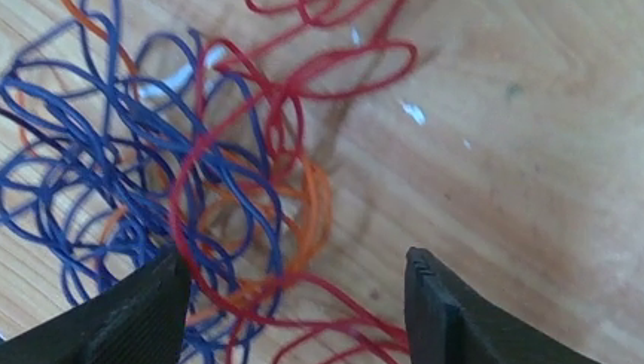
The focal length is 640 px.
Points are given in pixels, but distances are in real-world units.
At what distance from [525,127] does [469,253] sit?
0.04m

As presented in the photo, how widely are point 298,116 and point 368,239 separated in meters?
0.04

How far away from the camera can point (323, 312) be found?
18.1cm

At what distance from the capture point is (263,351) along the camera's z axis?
188mm

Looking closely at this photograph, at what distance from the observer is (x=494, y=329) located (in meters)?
0.10

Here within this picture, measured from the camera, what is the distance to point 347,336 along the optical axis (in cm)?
17.9

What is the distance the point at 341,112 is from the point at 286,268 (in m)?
0.04

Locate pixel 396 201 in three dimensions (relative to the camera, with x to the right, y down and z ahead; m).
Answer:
(0.020, 0.005, 0.173)

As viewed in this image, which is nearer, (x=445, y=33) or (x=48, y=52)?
(x=445, y=33)

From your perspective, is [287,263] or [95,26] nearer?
[287,263]

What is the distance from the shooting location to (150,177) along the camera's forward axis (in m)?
0.19

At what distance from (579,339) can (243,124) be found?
10.7 cm

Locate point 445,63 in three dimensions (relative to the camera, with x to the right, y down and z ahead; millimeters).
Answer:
(32, -31, 167)

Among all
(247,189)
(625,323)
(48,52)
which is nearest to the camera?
(625,323)

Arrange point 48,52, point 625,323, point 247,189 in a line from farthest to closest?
point 48,52 > point 247,189 > point 625,323

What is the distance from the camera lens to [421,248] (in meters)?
0.15

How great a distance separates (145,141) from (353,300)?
76mm

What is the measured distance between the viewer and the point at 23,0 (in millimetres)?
205

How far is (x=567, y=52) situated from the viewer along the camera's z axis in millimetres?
157

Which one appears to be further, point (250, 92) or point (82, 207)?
point (82, 207)

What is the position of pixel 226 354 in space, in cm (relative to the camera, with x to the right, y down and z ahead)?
(-2.8, 5.1, 18.9)

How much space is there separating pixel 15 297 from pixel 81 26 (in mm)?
93

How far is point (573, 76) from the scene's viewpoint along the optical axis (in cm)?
15.8
